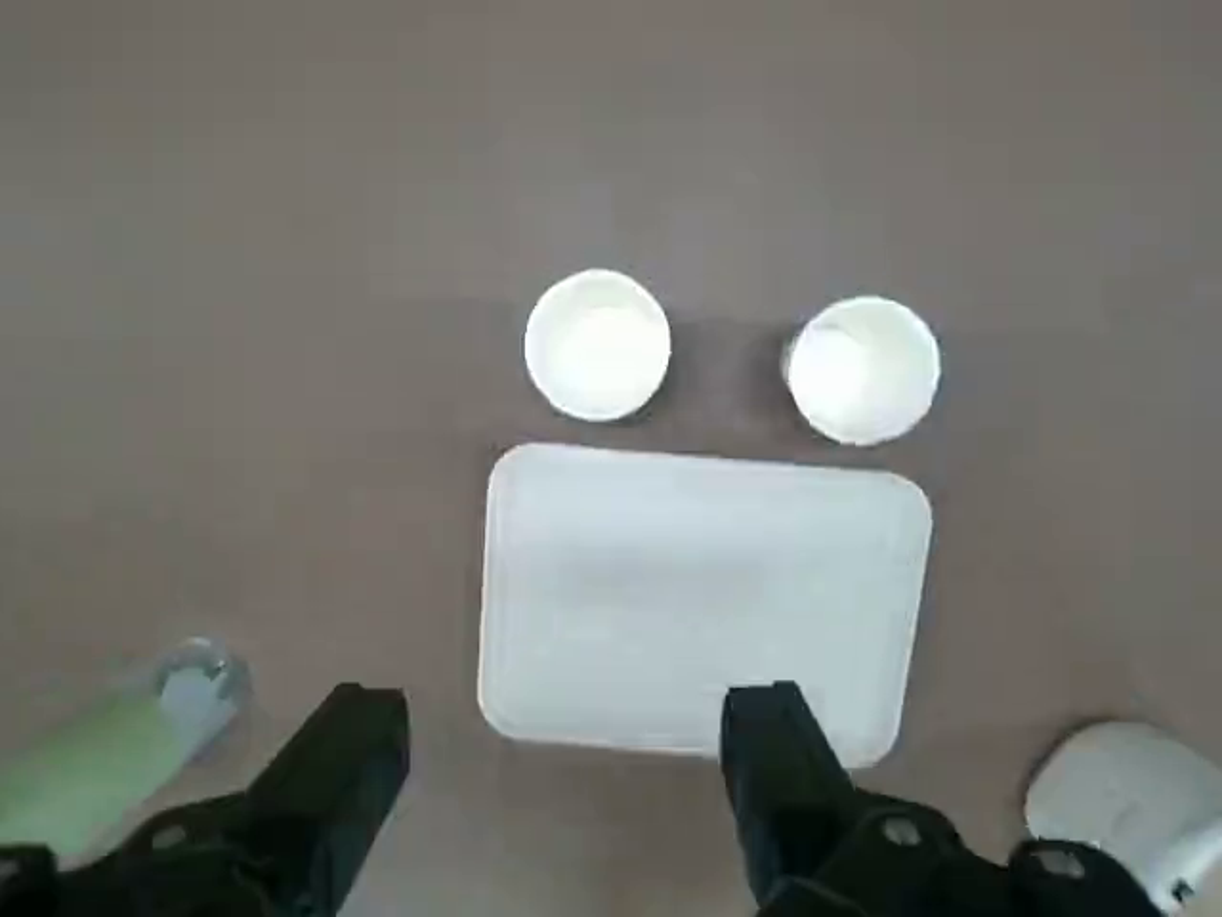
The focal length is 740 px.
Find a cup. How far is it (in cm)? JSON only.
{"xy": [596, 342], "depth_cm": 50.1}
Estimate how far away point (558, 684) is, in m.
0.539
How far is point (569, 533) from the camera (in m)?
0.521
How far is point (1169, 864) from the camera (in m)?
0.412
